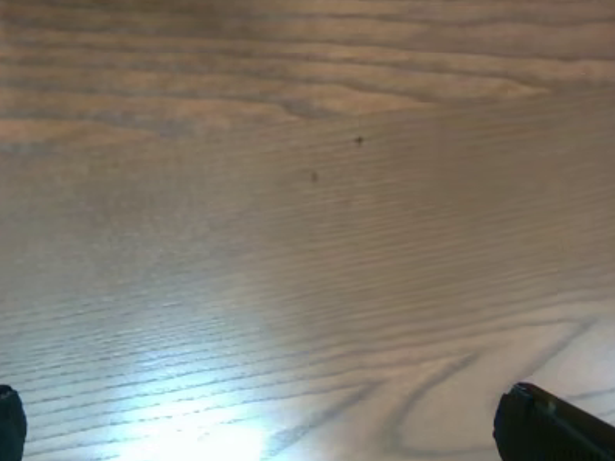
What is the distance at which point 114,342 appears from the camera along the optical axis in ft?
0.925

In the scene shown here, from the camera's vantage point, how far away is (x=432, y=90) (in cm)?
35.1

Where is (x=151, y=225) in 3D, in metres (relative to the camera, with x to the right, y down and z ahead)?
(-0.091, -0.003, 0.286)

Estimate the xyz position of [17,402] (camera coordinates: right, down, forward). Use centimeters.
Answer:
(-5.5, 3.3, 9.1)

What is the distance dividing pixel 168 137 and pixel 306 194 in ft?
0.303

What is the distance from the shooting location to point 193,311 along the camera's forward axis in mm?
298

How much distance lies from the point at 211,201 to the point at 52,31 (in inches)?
4.98

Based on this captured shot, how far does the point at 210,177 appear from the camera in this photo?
29.8 cm

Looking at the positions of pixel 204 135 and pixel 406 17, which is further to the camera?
pixel 406 17

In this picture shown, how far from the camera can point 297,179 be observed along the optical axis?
318mm

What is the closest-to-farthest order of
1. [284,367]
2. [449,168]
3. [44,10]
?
[44,10] < [284,367] < [449,168]

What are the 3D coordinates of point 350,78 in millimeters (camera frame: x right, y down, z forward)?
(27, -98, 328)

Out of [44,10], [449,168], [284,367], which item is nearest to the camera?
[44,10]

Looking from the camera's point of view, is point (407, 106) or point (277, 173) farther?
point (407, 106)

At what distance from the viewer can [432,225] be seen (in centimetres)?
35.7

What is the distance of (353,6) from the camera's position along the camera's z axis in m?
0.326

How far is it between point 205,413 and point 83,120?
7.39 inches

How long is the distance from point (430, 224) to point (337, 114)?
101 mm

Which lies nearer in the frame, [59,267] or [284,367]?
[59,267]

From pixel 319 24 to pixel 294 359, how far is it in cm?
21.3

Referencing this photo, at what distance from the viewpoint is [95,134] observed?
272mm

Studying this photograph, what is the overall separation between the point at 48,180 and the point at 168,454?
6.91 inches

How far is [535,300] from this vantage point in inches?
15.54
